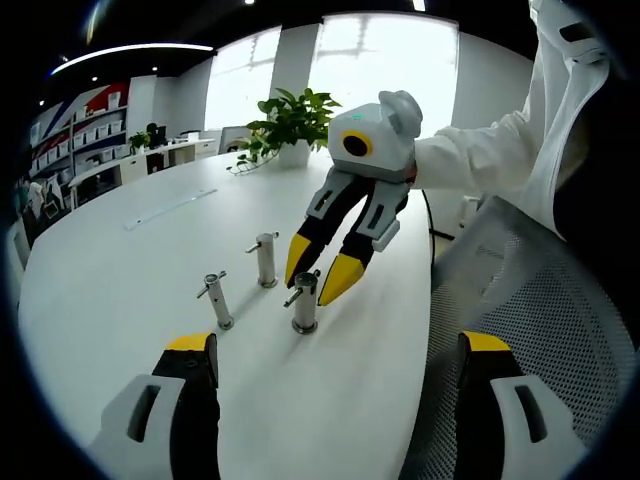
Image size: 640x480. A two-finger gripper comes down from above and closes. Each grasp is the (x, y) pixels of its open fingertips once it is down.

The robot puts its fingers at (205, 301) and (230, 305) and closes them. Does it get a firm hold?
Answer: Yes

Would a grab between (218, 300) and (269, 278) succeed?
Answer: No

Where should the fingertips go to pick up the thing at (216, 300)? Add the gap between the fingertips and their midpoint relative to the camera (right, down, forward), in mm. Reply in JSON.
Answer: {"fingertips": [[191, 331], [242, 278]], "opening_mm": 81, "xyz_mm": [-109, 56, 173]}

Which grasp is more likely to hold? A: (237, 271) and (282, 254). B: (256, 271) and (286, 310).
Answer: A

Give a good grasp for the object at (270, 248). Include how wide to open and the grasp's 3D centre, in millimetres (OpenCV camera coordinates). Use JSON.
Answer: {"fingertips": [[242, 260], [288, 258]], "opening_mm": 55, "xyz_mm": [-80, 19, 238]}

